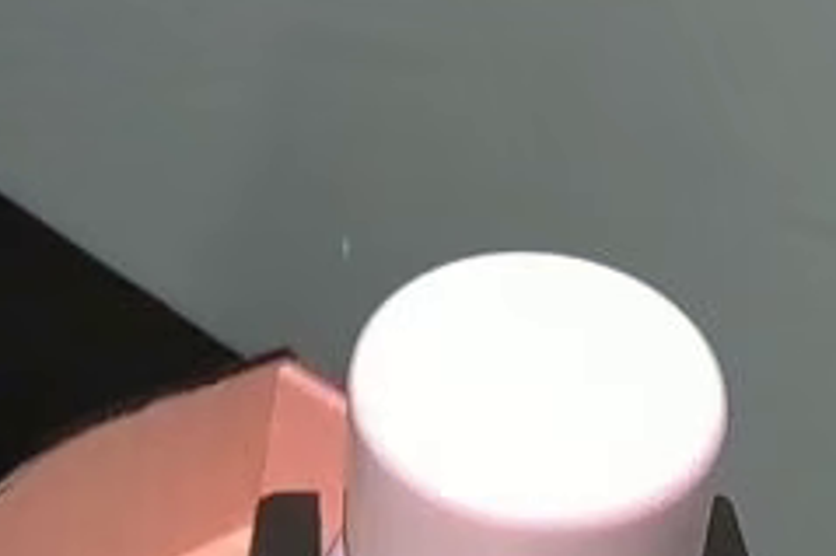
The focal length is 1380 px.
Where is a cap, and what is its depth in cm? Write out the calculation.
Position in the image: (536, 403)
Endpoints: (351, 439), (709, 504)
Apparent span = √((709 − 351)² + (504 − 439)²) = 364 px
True span ≈ 3.2 cm
Distance = focal length × true span / apparent span = 1380 × 3.2 / 364 = 12.1 cm
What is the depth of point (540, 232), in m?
0.540
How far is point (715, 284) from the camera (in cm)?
49.0
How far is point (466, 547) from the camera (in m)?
0.114
